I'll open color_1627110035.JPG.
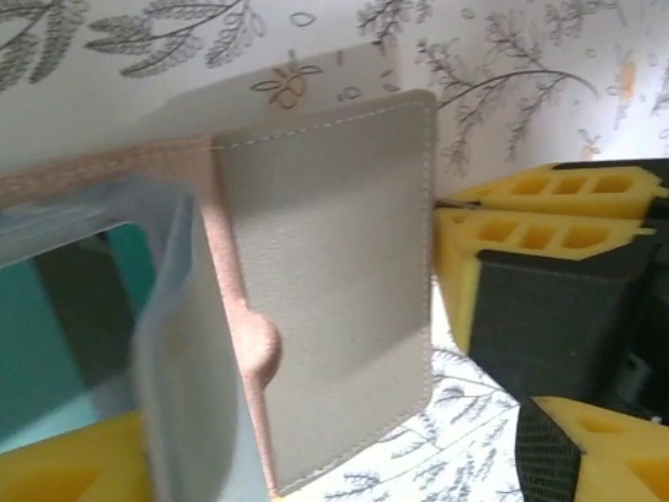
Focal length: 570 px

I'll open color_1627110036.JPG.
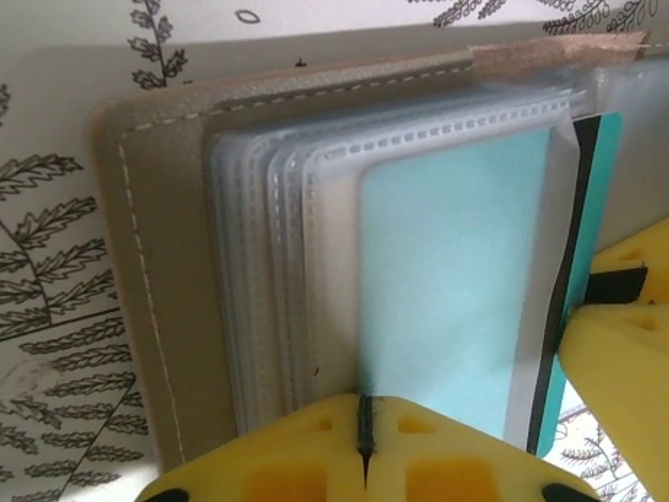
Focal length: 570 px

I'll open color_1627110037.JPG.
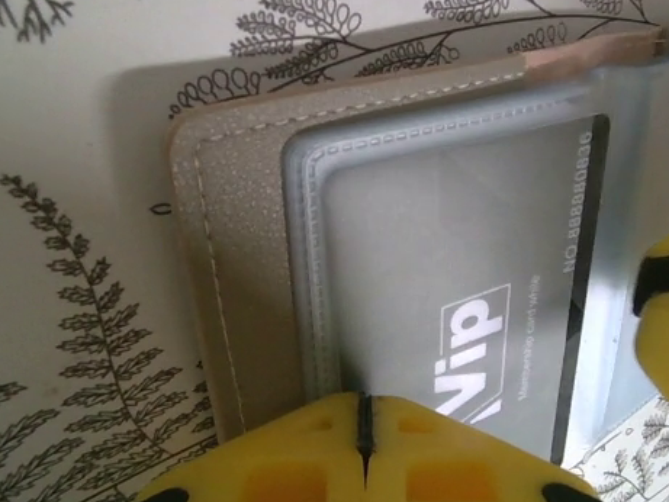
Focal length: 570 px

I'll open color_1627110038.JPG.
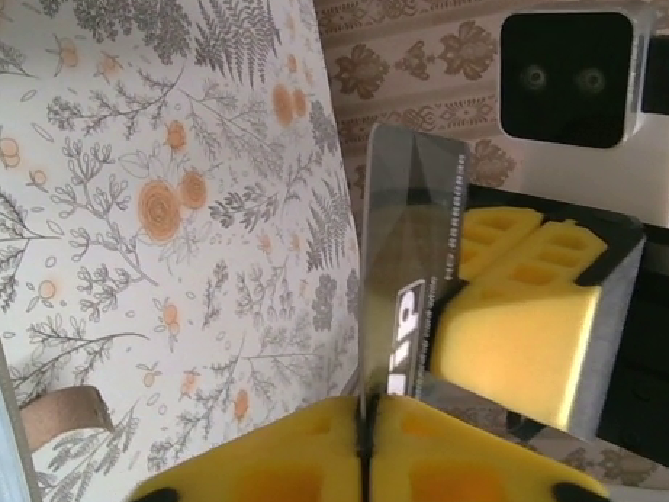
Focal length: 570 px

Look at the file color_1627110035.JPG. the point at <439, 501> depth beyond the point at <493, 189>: 59 millimetres
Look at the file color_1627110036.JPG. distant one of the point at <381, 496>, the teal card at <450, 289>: the teal card at <450, 289>
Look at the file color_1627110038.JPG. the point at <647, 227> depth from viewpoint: 174 millimetres
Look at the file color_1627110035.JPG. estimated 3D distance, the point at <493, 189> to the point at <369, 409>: 76 millimetres
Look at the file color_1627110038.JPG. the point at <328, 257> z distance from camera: 610 millimetres
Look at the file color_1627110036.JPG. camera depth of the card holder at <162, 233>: 76 millimetres
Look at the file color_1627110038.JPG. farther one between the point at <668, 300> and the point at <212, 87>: the point at <212, 87>
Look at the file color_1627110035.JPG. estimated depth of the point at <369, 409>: 173 millimetres
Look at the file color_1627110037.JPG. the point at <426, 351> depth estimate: 100 millimetres
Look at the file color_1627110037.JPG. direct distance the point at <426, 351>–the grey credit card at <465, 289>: 13 millimetres
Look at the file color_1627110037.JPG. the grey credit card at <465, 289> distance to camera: 99 millimetres
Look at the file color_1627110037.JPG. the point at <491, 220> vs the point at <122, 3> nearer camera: the point at <122, 3>
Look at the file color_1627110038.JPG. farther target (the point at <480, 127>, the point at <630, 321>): the point at <480, 127>
